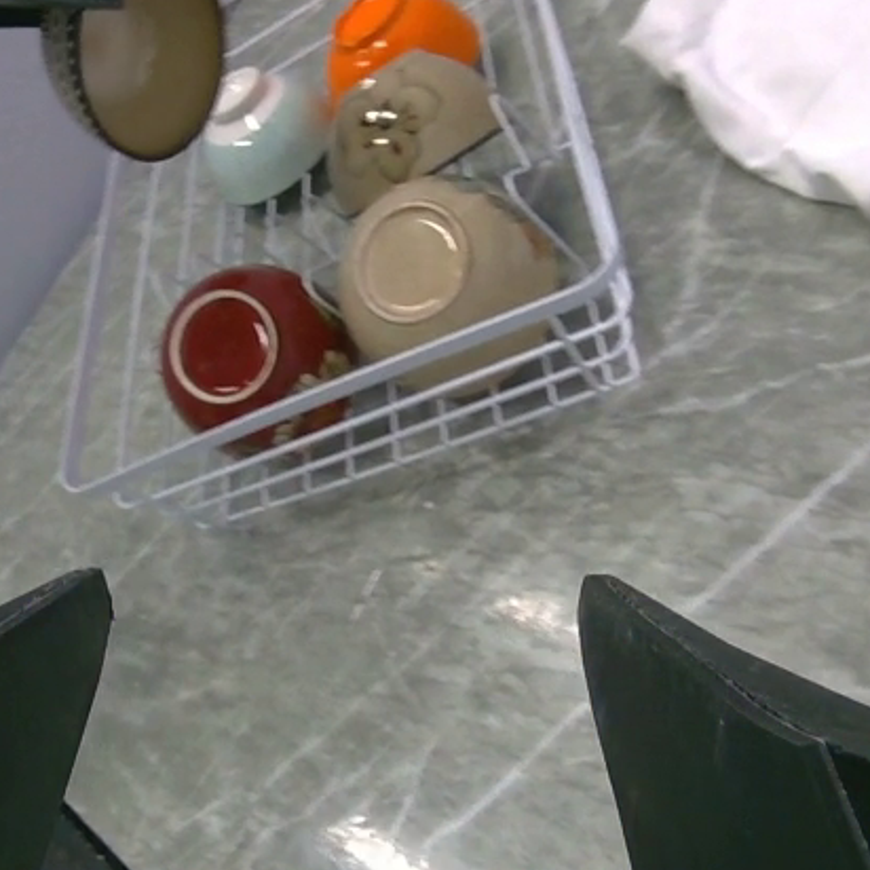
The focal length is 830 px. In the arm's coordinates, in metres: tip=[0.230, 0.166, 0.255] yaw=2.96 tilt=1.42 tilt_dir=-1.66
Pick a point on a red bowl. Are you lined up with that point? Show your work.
Red bowl: pixel (252, 343)
Where the gripper would land, going straight down: (685, 792)
Gap right in the picture ≈ -0.152 m
Gap up in the picture ≈ 0.220 m
Picture right, in the arm's axes = (cos(yaw), sin(yaw)) = (cos(2.96), sin(2.96)) = (-0.984, 0.181)
Picture up, in the arm's axes = (-sin(yaw), cos(yaw)) = (-0.181, -0.984)
Move = gap right × picture right + gap up × picture up = -0.152 × (-0.984, 0.181) + 0.220 × (-0.181, -0.984) = (0.110, -0.244) m
Target = tip + move = (0.230, 0.166) + (0.110, -0.244) = (0.340, -0.078) m
Distance to move = √(0.110² + (-0.244)²) = 0.268 m
Lined up (within 0.02 m)? 0.268 ≥ 0.02, so no
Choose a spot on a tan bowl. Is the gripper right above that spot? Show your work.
Tan bowl: pixel (421, 112)
Where the gripper would land, going straight down: (685, 792)
Gap right in the picture ≈ -0.048 m
Gap up in the picture ≈ 0.326 m
Picture right, in the arm's axes = (cos(yaw), sin(yaw)) = (cos(2.96), sin(2.96)) = (-0.984, 0.181)
Picture up, in the arm's axes = (-sin(yaw), cos(yaw)) = (-0.181, -0.984)
Move = gap right × picture right + gap up × picture up = -0.048 × (-0.984, 0.181) + 0.326 × (-0.181, -0.984) = (-0.012, -0.329) m
Target = tip + move = (0.230, 0.166) + (-0.012, -0.329) = (0.218, -0.163) m
Distance to move = √((-0.012)² + (-0.329)²) = 0.329 m
Lined up (within 0.02 m)? 0.329 ≥ 0.02, so no
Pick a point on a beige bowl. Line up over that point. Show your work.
Beige bowl: pixel (444, 254)
Where the gripper would land, going straight down: (685, 792)
Gap right in the picture ≈ -0.043 m
Gap up in the picture ≈ 0.226 m
Picture right, in the arm's axes = (cos(yaw), sin(yaw)) = (cos(2.96), sin(2.96)) = (-0.984, 0.181)
Picture up, in the arm's axes = (-sin(yaw), cos(yaw)) = (-0.181, -0.984)
Move = gap right × picture right + gap up × picture up = -0.043 × (-0.984, 0.181) + 0.226 × (-0.181, -0.984) = (0.001, -0.230) m
Target = tip + move = (0.230, 0.166) + (0.001, -0.230) = (0.231, -0.064) m
Distance to move = √(0.001² + (-0.230)²) = 0.230 m
Lined up already (within 0.02 m)? 0.230 ≥ 0.02, so no
